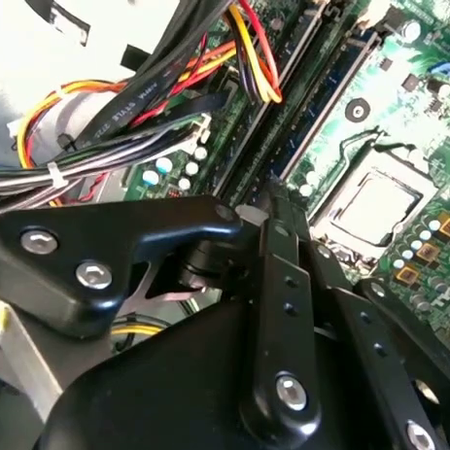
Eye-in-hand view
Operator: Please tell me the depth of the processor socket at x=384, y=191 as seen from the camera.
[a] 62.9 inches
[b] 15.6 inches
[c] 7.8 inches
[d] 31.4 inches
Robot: c
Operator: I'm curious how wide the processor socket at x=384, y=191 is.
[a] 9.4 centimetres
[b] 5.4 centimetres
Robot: b
